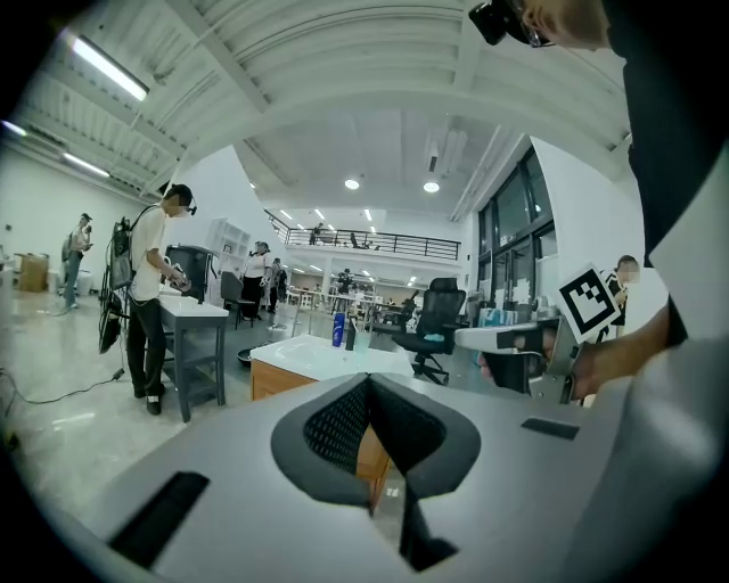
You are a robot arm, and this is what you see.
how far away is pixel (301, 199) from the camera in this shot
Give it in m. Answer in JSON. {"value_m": 6.22}
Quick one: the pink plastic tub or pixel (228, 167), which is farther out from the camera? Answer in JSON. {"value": null}
